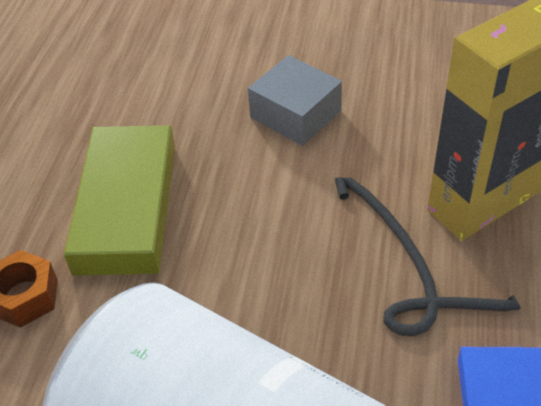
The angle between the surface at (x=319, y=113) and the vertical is 0 deg.
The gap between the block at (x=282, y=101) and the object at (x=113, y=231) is 0.04 m.
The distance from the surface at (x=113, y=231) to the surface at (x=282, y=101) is 0.10 m.
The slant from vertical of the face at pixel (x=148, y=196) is 90 deg.
